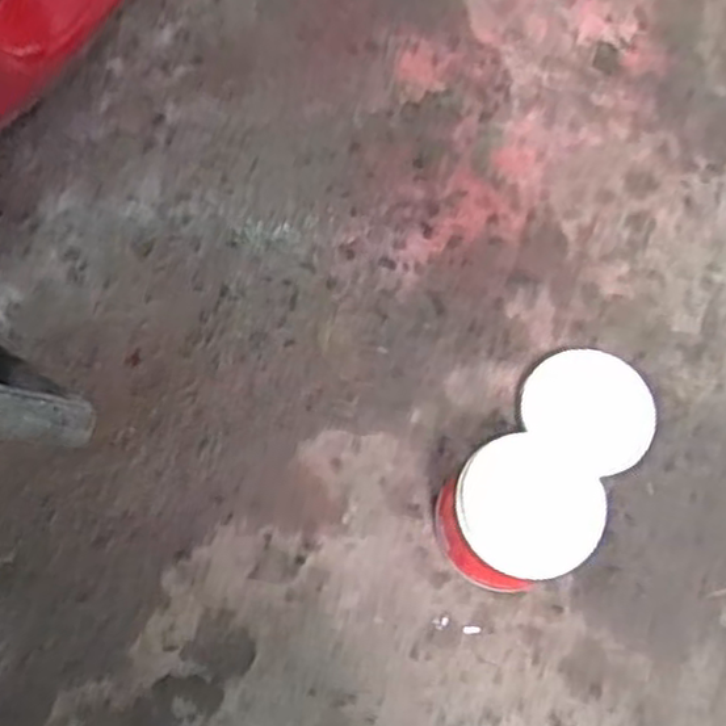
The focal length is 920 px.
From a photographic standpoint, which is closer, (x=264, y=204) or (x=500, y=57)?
(x=264, y=204)

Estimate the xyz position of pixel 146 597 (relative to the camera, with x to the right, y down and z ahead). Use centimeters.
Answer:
(-17.1, 18.6, 69.1)

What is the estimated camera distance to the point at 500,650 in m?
0.723

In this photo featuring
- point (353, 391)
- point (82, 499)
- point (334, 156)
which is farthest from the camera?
point (334, 156)

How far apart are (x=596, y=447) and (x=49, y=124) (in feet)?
1.841

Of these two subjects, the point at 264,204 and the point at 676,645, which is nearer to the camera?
the point at 676,645

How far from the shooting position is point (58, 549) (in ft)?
2.264

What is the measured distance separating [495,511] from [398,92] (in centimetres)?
43.3

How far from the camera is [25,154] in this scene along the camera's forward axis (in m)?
0.823

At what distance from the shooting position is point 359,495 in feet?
2.466

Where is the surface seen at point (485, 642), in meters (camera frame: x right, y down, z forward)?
(0.095, 0.222, 0.724)

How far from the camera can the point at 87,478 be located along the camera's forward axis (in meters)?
0.718

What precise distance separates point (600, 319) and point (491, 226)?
127 millimetres

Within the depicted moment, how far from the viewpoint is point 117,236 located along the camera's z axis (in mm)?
810

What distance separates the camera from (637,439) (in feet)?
2.640

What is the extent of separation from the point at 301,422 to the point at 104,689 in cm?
27.1

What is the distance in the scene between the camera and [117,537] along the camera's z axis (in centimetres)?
70.5

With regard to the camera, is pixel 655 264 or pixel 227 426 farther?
pixel 655 264

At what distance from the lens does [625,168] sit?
930 millimetres

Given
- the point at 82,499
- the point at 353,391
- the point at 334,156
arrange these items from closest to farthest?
the point at 82,499 → the point at 353,391 → the point at 334,156

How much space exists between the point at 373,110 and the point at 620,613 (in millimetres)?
501

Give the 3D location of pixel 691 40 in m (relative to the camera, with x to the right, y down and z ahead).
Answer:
(0.308, -0.305, 1.007)

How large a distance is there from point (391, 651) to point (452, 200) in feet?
1.362
